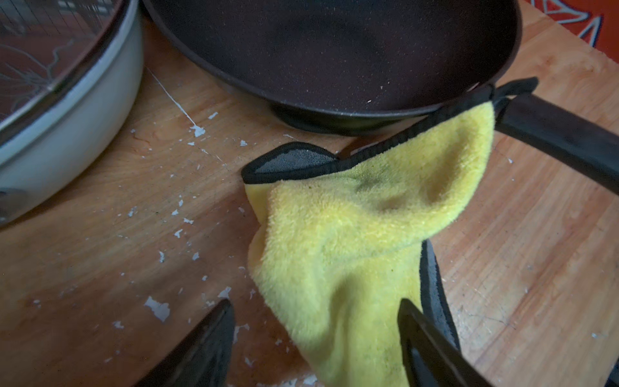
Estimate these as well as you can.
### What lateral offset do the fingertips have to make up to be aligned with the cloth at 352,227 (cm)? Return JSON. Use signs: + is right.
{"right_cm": 2.1}

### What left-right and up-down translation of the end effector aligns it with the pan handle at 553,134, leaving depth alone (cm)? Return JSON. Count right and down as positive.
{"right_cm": 13.6, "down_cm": -5.7}

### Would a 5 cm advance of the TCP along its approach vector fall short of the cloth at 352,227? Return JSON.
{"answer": false}

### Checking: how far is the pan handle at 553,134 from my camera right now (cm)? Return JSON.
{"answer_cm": 12.3}

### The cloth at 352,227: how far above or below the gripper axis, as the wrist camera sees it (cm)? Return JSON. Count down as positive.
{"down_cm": -1.6}

